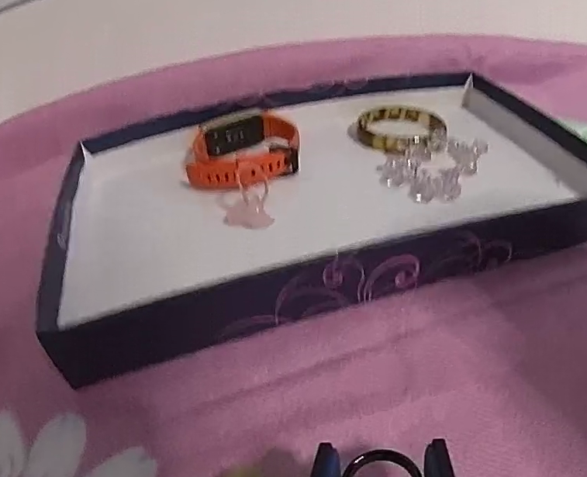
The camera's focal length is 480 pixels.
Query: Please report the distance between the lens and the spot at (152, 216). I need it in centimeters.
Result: 26.0cm
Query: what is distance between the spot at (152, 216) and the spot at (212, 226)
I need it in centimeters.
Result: 4.0cm
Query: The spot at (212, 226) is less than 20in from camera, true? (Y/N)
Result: Y
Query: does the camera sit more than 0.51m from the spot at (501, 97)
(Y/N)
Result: N
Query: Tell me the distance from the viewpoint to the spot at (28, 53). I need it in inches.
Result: 13.1in
